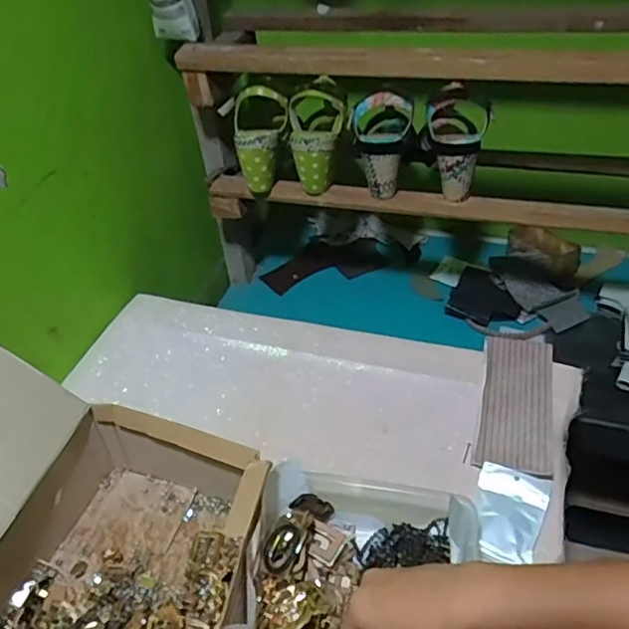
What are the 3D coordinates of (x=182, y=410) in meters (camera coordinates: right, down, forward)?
(-0.164, 0.119, 0.728)

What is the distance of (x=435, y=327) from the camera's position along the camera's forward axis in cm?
104.6

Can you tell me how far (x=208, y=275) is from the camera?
1.08 meters

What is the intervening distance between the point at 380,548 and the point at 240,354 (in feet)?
1.04

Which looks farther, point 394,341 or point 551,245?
point 551,245

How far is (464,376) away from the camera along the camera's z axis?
2.356ft

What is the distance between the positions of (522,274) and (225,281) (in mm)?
537

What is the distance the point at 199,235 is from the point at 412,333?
1.391 ft

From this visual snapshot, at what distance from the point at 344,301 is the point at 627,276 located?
510 mm

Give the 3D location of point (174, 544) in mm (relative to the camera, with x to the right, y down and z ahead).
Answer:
(-140, 230, 586)

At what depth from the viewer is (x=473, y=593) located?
0.39m

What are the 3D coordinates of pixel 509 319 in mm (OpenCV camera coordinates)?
(325, 9, 978)

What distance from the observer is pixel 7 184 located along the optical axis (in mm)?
631

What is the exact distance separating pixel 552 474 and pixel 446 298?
0.47m

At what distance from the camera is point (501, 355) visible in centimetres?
70.9

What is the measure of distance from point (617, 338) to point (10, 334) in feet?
2.91

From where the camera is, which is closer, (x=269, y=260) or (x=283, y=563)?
(x=283, y=563)

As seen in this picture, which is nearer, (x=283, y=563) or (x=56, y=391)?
(x=283, y=563)

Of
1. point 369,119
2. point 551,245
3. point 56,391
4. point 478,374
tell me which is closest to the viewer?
point 56,391

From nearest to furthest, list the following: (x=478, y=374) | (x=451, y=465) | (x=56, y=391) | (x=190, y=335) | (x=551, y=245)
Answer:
(x=56, y=391)
(x=451, y=465)
(x=478, y=374)
(x=190, y=335)
(x=551, y=245)

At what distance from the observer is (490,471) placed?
614 mm

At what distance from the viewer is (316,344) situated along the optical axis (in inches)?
30.11

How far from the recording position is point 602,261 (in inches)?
44.88
